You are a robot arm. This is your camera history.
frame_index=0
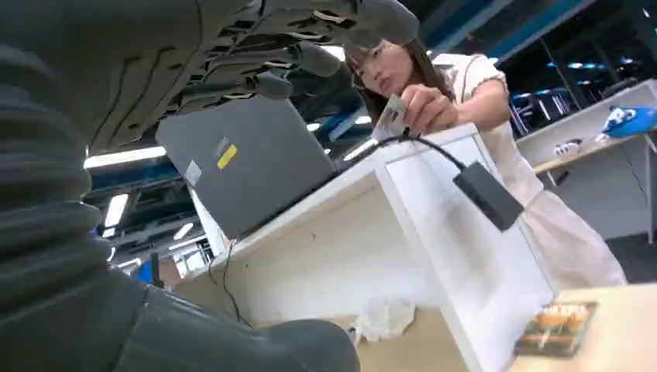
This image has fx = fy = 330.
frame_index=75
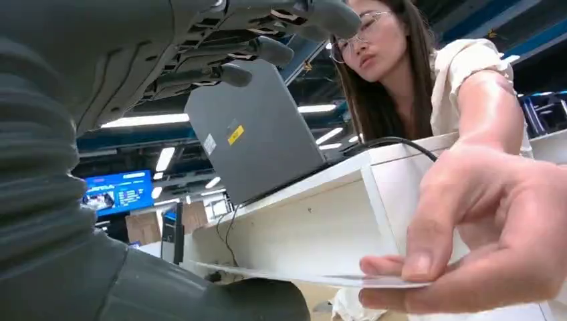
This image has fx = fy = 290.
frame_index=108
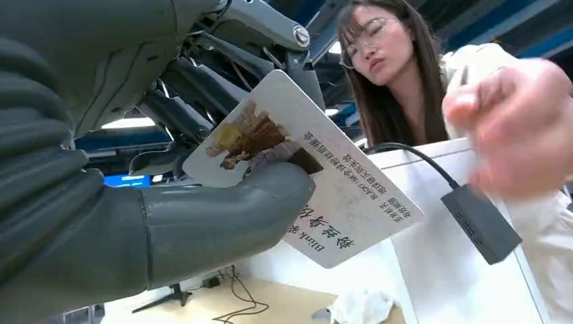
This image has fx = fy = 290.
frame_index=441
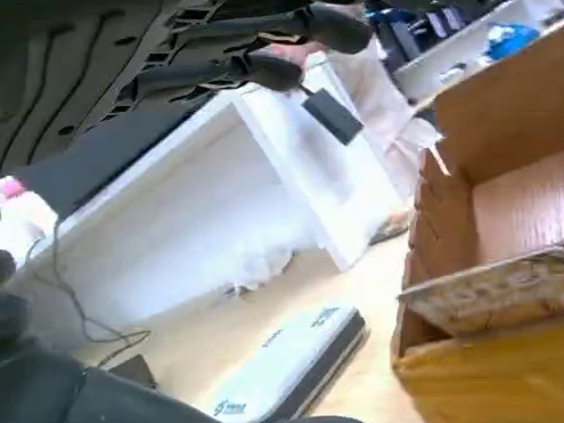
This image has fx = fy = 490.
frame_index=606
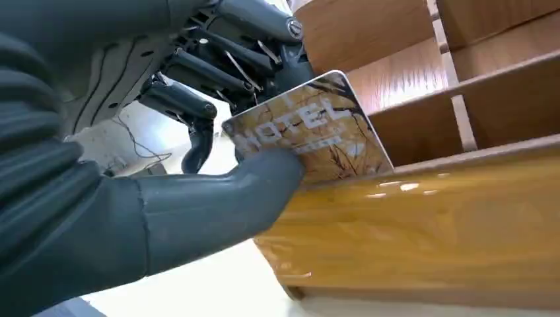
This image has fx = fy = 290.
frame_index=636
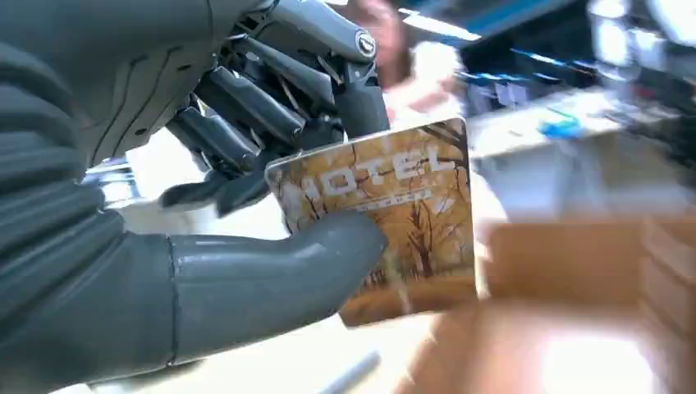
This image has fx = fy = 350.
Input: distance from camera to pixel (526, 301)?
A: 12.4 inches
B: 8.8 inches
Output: B: 8.8 inches
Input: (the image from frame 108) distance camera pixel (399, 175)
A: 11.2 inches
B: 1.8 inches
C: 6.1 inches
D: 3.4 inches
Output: A: 11.2 inches
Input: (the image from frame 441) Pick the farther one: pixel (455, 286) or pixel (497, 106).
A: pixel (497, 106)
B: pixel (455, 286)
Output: A: pixel (497, 106)
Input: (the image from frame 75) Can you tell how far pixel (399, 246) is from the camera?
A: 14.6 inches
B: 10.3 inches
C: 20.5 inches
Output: B: 10.3 inches
